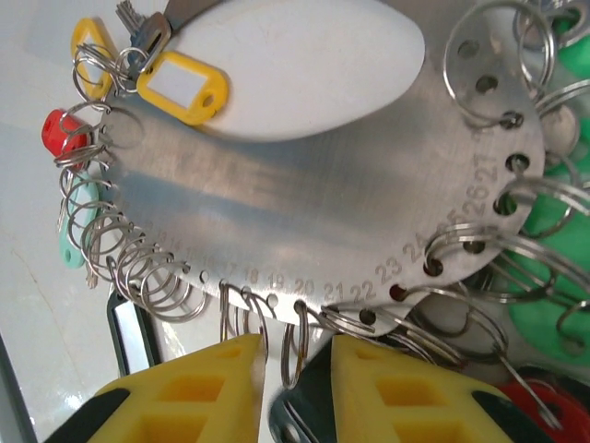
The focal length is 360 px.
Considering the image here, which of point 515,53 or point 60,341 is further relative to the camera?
point 60,341

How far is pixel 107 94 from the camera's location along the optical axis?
0.168 m

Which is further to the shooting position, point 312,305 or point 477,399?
point 312,305

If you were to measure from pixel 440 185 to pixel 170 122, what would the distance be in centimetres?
10.7

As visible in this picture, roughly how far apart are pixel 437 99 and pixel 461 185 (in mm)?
23

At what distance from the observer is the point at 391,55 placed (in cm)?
9.6

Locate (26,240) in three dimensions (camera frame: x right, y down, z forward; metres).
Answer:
(-0.157, 0.011, 0.210)

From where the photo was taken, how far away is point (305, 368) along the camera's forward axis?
0.316 ft

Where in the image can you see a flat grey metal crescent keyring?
[304, 194]

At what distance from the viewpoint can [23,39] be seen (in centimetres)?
22.8

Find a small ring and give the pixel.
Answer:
(292, 346)

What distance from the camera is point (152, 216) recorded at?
0.143 m

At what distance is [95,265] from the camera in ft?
0.543

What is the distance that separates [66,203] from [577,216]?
0.199 m

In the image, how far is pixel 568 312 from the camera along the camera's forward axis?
0.070 meters

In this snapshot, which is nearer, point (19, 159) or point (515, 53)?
point (515, 53)

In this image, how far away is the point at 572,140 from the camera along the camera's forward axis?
7.4 cm

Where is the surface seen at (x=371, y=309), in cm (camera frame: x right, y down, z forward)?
(1.9, 2.1, 8.8)

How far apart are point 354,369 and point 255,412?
2.3 cm
